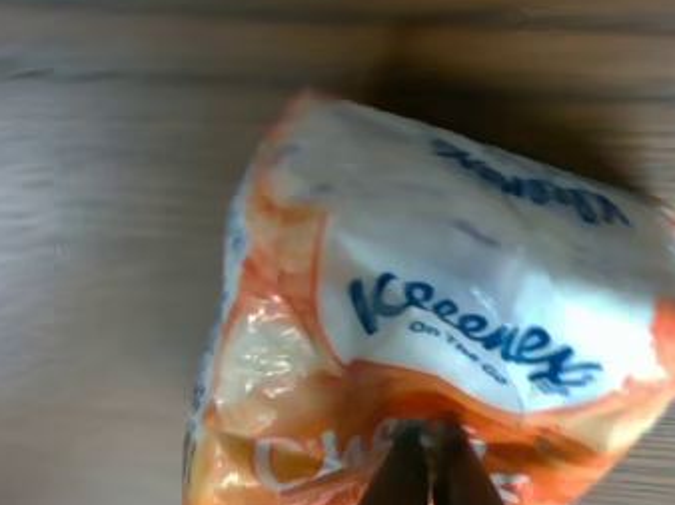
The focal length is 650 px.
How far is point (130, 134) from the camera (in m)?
0.090
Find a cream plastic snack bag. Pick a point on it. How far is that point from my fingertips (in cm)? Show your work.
Where the fingertips would meet: at (430, 471), depth ≈ 9.5 cm
Cream plastic snack bag: at (466, 286), depth ≈ 7.3 cm
Ahead = object depth − fingertip depth = 7.3 − 9.5 = -2.2 cm
Right of the fingertips ≈ 0.4 cm
Down from the fingertips ≈ -2.9 cm
Distance = √(ahead² + right² + down²) = √((-2.2)² + 0.4² + (-2.9)²) = 3.7 cm
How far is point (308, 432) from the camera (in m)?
0.087
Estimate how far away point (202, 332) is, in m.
0.109
